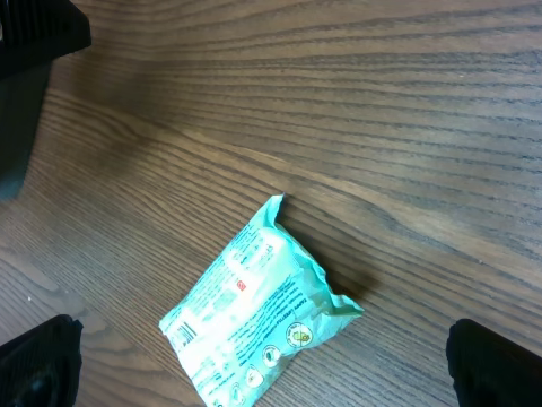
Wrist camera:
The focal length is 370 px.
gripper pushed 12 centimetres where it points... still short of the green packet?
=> no
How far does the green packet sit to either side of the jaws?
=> left: 0.7 centimetres
